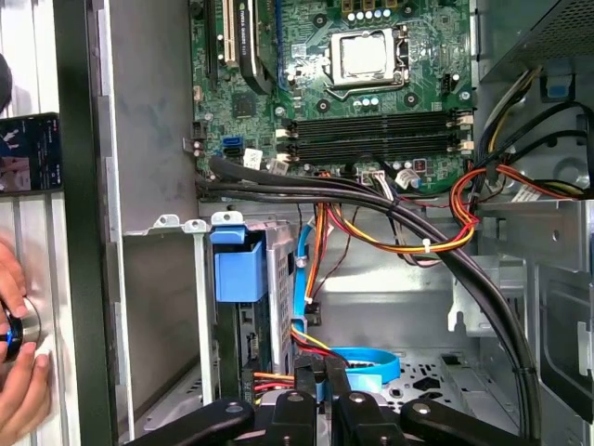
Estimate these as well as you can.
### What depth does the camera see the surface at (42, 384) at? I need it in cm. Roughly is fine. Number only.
38

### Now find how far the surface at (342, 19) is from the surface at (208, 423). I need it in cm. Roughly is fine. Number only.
33

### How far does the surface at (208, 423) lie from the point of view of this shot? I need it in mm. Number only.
96

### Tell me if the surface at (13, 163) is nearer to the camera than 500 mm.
yes

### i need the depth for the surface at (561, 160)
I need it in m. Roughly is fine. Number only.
0.31

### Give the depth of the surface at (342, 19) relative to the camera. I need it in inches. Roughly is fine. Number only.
12

